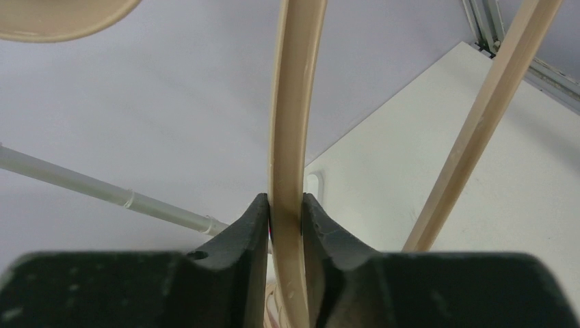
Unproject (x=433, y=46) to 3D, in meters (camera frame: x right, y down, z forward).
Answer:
(0.280, -0.230, 0.567)

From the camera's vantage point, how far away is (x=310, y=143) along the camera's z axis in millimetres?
665

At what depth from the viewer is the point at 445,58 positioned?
22.79 inches

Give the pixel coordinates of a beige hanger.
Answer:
(295, 96)

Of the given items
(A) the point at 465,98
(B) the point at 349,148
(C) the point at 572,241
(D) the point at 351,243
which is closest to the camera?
(D) the point at 351,243

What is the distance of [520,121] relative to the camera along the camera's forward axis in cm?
44.9

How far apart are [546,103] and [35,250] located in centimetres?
105.6

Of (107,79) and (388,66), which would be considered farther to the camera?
(388,66)

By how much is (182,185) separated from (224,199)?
110 mm

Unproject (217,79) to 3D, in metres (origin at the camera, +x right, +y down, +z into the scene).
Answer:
(-0.122, -0.148, 0.512)

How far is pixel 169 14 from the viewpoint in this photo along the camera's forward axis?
0.426m

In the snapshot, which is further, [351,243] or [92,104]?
[92,104]

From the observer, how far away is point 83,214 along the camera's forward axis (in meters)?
0.652

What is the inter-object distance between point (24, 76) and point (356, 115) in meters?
0.578

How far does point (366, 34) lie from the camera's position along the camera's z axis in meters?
0.517

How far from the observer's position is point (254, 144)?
2.074 ft

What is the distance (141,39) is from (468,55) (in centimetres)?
57.1

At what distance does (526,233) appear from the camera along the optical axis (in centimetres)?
38.9
